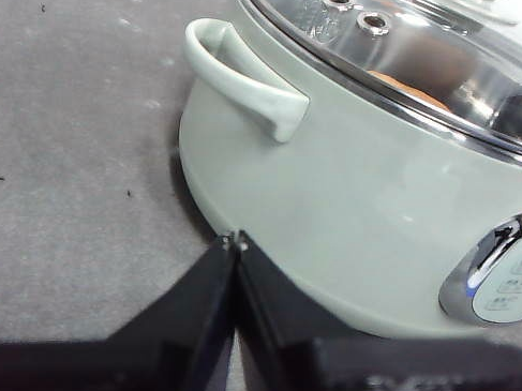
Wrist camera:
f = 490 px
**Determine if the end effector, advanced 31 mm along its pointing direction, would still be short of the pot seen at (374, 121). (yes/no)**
Yes

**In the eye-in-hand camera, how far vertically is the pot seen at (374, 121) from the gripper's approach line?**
12 mm up

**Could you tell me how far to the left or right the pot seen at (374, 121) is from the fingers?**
58 mm right

